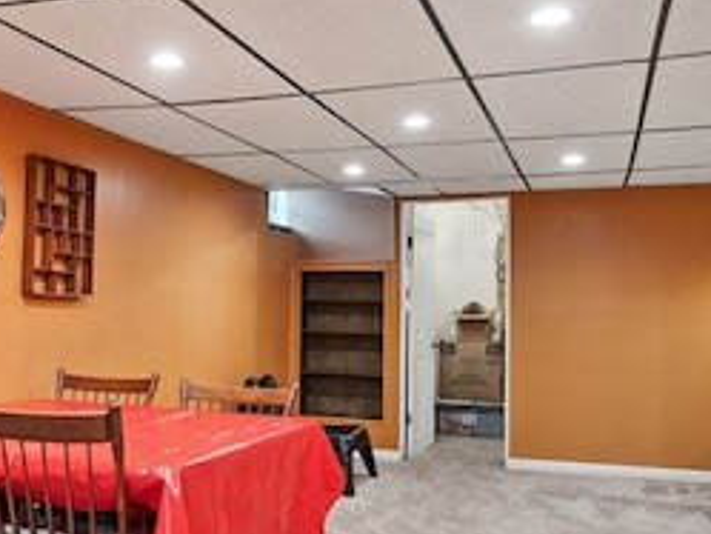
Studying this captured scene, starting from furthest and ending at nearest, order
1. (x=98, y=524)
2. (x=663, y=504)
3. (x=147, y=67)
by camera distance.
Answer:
(x=663, y=504) → (x=147, y=67) → (x=98, y=524)

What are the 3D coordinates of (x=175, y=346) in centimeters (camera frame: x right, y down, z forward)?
(-111, 49, 517)

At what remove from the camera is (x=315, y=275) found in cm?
754

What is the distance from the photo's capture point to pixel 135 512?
7.75 feet

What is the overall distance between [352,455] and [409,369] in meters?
1.06

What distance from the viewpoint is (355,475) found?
20.5 ft

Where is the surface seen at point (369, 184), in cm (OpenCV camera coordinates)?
(6, -60, 645)

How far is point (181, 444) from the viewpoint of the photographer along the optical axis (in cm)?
264

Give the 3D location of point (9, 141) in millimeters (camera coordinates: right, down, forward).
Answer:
(-1504, -546, 3582)

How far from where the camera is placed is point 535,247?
7.04m

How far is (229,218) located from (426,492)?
2266 mm

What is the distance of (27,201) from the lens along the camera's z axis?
3679 mm

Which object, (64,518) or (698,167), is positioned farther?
(698,167)

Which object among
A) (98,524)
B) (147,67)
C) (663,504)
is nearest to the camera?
(98,524)

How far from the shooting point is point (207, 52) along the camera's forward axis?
3081mm

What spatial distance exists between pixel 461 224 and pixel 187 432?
6.96 m

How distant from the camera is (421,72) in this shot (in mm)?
3454

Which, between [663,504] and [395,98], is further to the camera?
[663,504]

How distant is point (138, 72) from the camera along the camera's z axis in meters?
3.29

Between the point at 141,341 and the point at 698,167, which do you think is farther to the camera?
the point at 698,167

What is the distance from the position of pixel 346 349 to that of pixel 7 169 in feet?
14.3

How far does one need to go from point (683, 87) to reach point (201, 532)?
105 inches

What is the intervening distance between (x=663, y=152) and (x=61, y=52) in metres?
3.63
